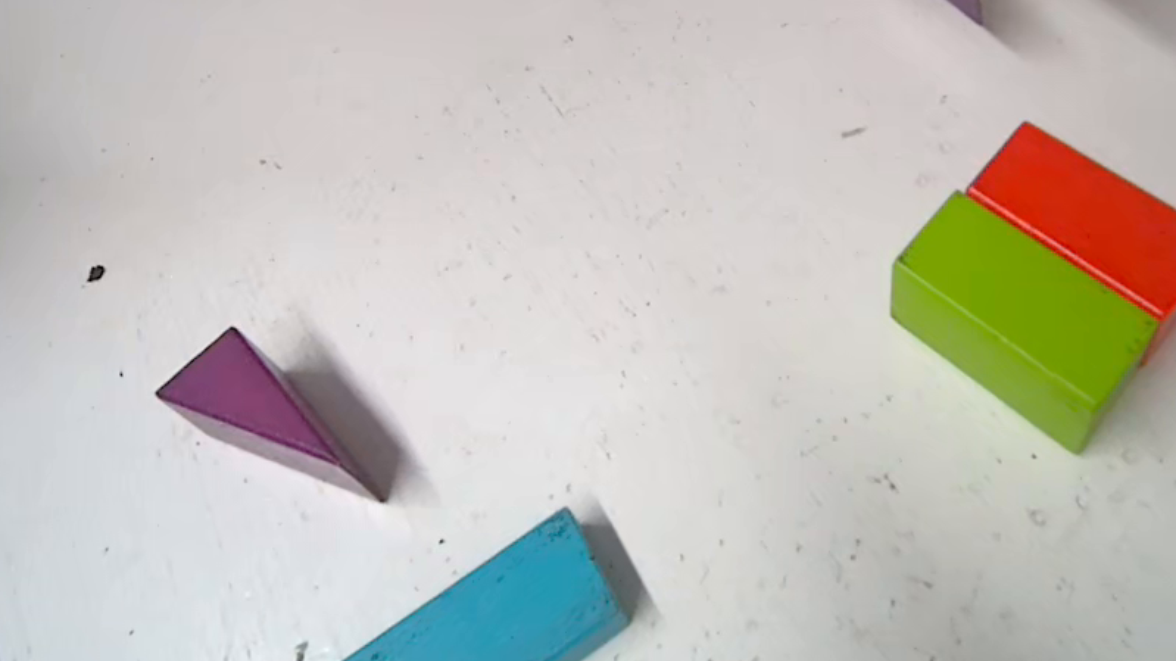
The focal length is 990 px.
Operator: Jaw opening for the green block seen at <1031, 326>?
(A) 3.0 inches (B) 1.5 inches (C) 1.0 inches (D) 2.1 inches
Robot: B
Operator: Judging from the image, how far is the red block seen at <1051, 190> from the green block seen at <1031, 326>?
(A) 4.0 inches (B) 2.5 inches (C) 1.5 inches (D) 6.4 inches
Robot: C
Operator: What's the camera depth reading for the green block seen at <1031, 326>?
(A) 9.8 inches (B) 4.5 inches (C) 21.3 inches (D) 2.1 inches
Robot: A
